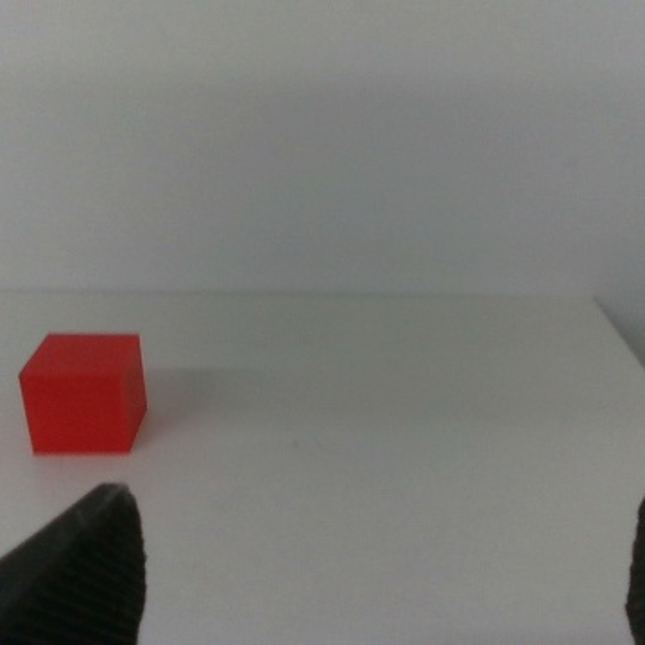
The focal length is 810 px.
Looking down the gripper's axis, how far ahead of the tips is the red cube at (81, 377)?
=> approx. 29.2 centimetres
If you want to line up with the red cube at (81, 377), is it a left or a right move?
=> left
